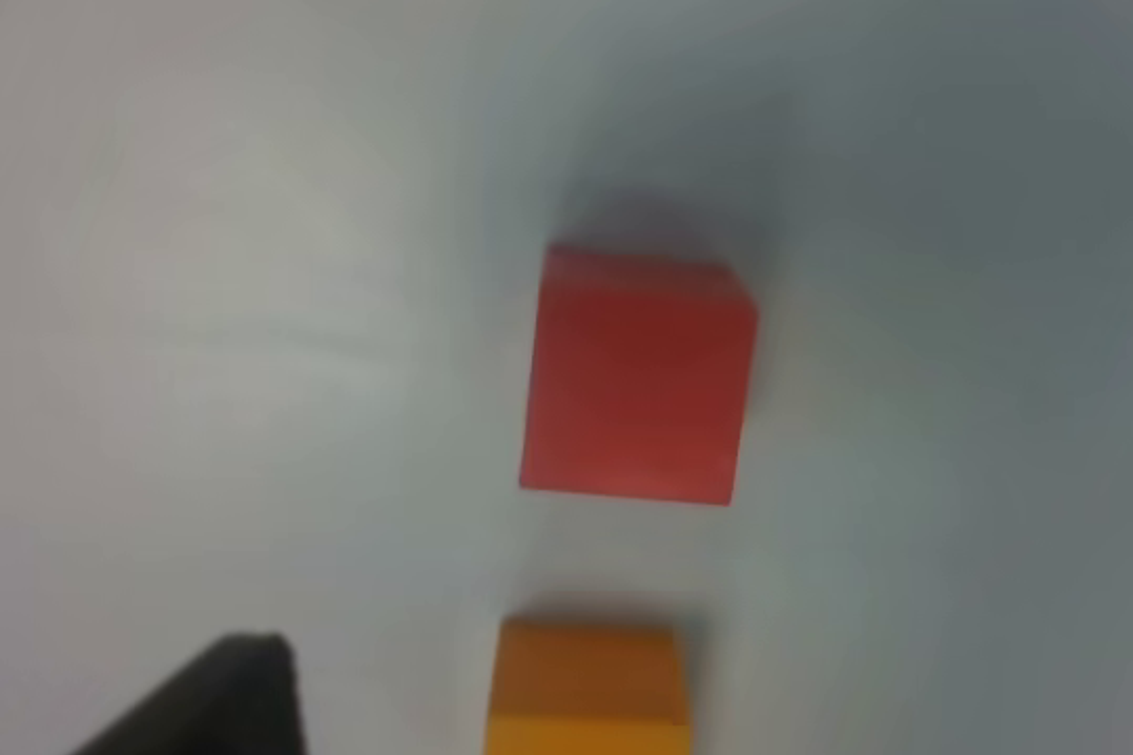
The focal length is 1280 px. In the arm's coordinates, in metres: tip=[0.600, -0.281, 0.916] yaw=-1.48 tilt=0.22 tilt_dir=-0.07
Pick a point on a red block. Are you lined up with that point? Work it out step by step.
Red block: at (637, 373)
Going straight down, the gripper lands at: (645, 401)
Offset right in the image ≈ -0.002 m
Offset up in the image ≈ 0.005 m
Image right, in the arm's axes = (cos(yaw), sin(yaw)) = (cos(-1.48), sin(-1.48)) = (0.091, -0.996)
Image up, in the arm's axes = (-sin(yaw), cos(yaw)) = (0.996, 0.091)
Move = offset right × image right + offset up × image up = -0.002 × (0.091, -0.996) + 0.005 × (0.996, 0.091) = (0.005, 0.002) m
Target = tip + move = (0.600, -0.281) + (0.005, 0.002) = (0.605, -0.279) m
Length of the move = √(0.005² + 0.002²) = 0.005 m
Lined up (within 0.02 m)? 0.005 < 0.02, so yes
